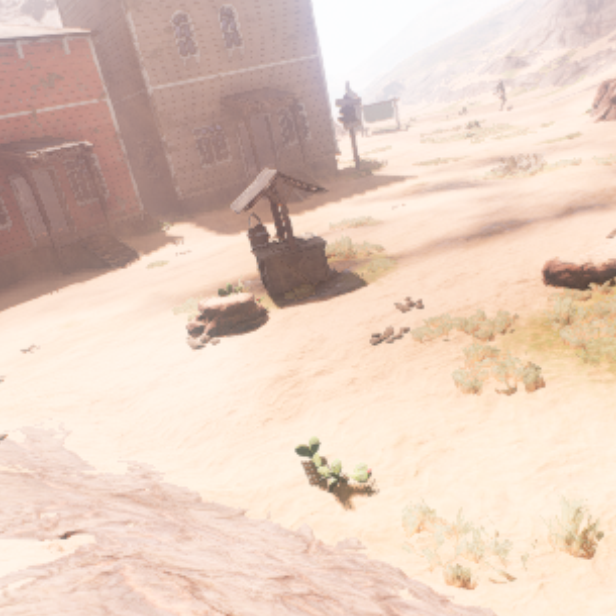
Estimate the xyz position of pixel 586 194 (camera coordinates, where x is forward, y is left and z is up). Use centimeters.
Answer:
(1646, -685, 266)

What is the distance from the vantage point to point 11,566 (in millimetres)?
2204

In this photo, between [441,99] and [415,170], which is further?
[441,99]

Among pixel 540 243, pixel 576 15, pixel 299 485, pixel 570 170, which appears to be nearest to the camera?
pixel 299 485

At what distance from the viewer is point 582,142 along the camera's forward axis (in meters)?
25.1

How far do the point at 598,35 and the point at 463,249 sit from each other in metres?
53.6

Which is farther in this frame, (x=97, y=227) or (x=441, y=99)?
(x=441, y=99)

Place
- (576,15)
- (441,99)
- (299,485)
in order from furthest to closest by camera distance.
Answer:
1. (441,99)
2. (576,15)
3. (299,485)

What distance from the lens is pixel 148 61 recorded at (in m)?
25.9

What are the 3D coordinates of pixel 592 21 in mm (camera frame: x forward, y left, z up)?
(59393, -24311, 23896)

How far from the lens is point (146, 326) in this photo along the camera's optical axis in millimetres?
13629

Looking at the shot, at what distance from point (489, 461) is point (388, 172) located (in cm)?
2355

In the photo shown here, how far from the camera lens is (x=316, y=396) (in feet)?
27.4

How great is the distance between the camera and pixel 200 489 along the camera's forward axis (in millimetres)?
6334

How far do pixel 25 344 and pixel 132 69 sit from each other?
15.7 meters

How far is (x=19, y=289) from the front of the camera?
67.7ft

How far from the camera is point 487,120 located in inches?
1669

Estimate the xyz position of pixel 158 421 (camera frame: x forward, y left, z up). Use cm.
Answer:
(872, 205, -158)

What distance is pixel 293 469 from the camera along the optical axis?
6713 millimetres

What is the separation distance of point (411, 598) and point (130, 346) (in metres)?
9.69

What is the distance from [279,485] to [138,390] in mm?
4258

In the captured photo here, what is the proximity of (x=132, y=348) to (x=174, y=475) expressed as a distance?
600cm

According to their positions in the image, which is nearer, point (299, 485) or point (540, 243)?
point (299, 485)
